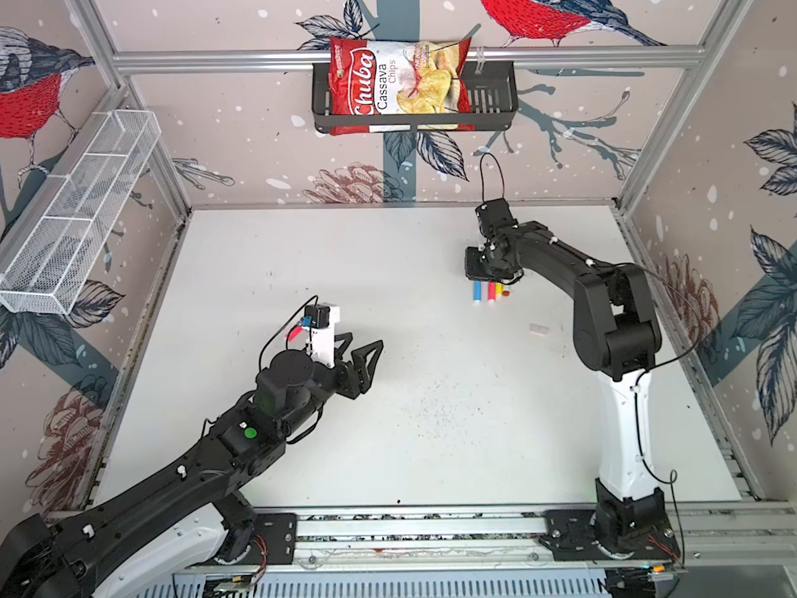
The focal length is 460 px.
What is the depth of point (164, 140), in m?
1.12
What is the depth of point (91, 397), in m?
0.90
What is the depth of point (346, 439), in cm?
87.9
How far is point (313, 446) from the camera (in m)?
0.84
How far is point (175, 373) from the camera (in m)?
0.93
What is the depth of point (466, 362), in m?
0.95
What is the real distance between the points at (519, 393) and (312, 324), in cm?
48.9
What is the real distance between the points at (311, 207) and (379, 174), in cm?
21.6
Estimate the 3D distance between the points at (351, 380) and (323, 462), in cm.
26.3
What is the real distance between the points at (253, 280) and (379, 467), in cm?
51.3
